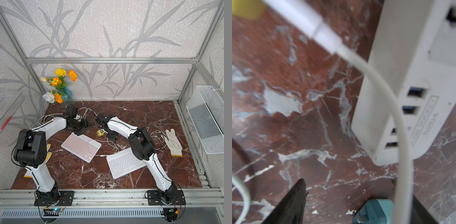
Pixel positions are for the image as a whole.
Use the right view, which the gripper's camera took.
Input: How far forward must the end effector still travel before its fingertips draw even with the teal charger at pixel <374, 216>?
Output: Around 2.6 centimeters to go.
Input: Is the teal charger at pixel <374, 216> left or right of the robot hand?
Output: My answer: right.
